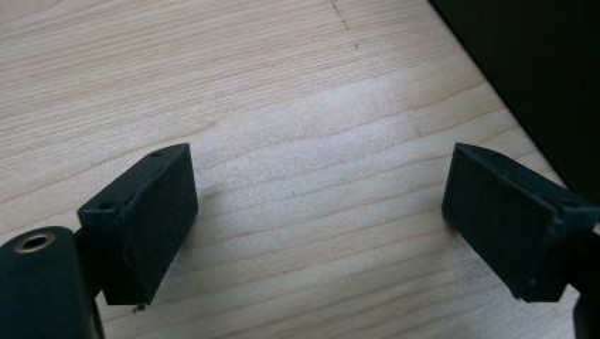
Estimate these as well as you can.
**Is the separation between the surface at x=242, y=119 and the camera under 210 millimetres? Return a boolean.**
True

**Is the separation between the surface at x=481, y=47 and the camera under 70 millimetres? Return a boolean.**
False

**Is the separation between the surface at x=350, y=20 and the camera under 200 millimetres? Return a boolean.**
True

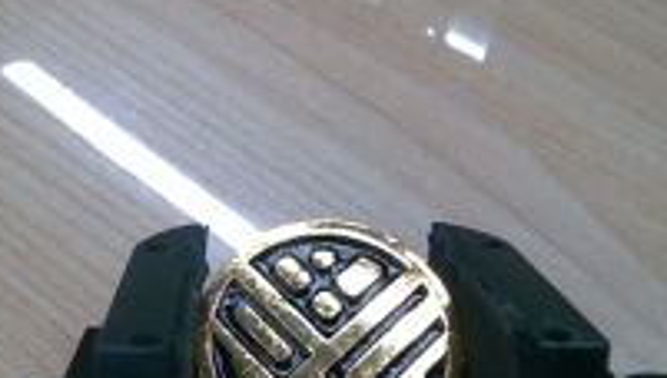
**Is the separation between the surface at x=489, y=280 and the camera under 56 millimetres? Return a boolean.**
False

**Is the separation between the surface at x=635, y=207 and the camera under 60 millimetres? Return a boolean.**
False

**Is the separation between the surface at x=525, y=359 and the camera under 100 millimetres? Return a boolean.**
True

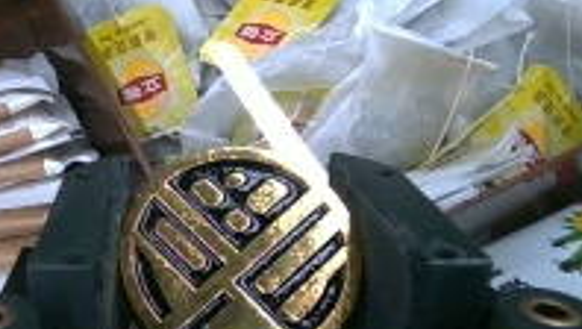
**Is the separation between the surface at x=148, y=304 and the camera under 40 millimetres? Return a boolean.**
False

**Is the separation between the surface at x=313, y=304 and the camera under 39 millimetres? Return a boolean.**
False

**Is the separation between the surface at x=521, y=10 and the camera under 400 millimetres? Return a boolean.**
True

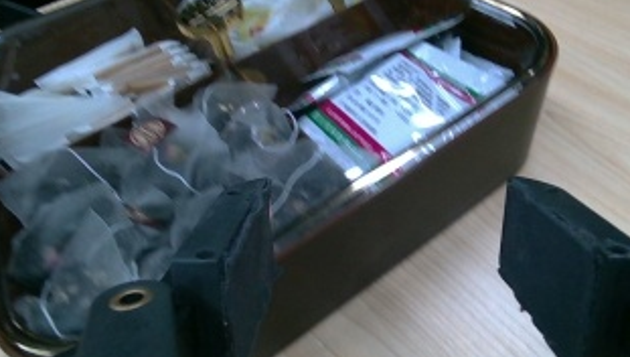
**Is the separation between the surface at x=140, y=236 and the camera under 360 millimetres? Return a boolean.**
True

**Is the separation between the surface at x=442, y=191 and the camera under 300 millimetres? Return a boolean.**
True

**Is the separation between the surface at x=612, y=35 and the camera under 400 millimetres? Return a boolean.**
True

